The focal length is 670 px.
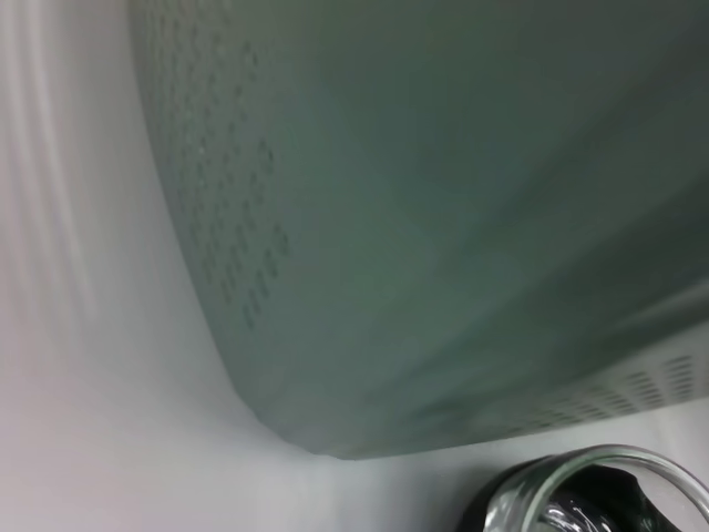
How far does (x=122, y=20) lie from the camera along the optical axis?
24.0 cm

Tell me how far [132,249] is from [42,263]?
0.083 ft

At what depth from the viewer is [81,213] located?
0.209 metres

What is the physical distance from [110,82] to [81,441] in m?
0.119

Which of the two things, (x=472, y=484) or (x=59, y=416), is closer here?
(x=59, y=416)

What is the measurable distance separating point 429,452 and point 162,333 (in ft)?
0.296

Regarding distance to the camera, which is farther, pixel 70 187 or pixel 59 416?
pixel 70 187

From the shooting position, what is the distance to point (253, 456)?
0.196 m

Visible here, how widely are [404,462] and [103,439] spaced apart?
3.47 inches

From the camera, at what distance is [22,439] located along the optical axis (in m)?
0.179

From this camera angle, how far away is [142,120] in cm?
22.8

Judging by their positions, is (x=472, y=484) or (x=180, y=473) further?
(x=472, y=484)

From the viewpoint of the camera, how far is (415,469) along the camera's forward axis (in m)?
0.209

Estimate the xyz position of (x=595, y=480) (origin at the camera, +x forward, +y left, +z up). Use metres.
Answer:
(0.223, -0.081, -0.069)

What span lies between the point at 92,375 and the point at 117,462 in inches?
1.00

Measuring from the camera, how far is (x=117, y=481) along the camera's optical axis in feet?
0.598

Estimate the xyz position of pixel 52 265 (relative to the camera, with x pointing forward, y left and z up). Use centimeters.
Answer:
(20.0, 8.6, 0.1)

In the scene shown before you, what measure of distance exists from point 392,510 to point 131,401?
0.271ft

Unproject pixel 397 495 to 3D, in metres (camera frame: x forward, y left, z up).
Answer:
(0.205, -0.015, -0.068)

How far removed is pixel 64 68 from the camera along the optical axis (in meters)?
0.226

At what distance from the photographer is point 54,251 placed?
0.202m
